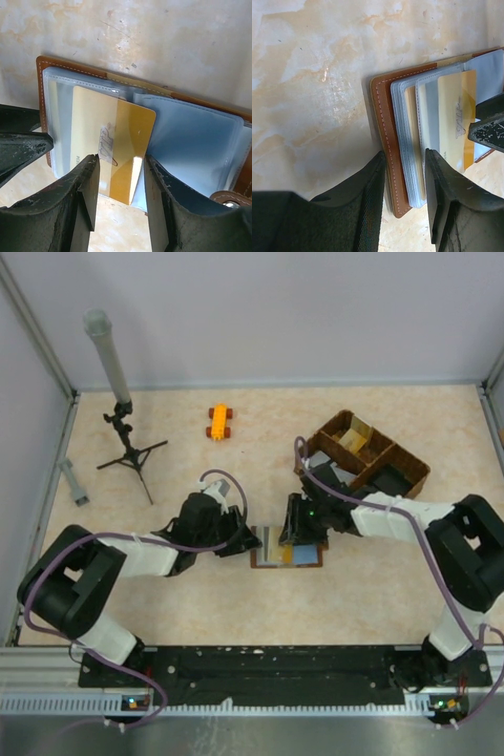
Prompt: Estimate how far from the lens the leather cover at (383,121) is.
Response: Roughly 0.139 m.

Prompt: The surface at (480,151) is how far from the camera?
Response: Depth: 0.204 m.

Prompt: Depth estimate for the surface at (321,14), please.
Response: 0.117 m or so.

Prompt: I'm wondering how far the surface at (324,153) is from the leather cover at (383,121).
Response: ~0.039 m

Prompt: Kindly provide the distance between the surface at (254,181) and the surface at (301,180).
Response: Best guess: 0.021 m.

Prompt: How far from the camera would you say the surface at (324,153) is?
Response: That's 0.132 m.

